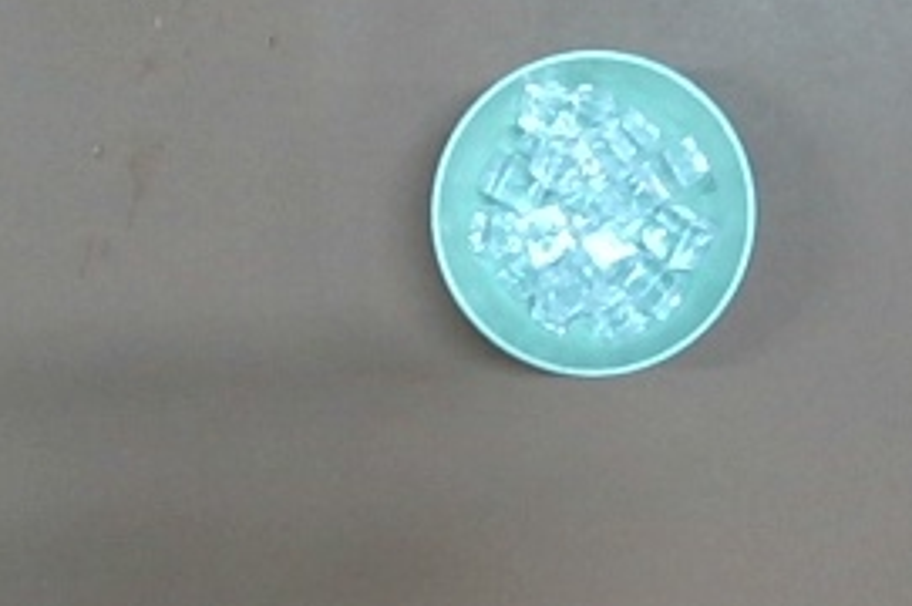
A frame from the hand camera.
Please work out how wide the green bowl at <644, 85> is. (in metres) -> Close to 0.137 m.
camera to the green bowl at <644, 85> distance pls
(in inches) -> Its depth is about 21.6 in.
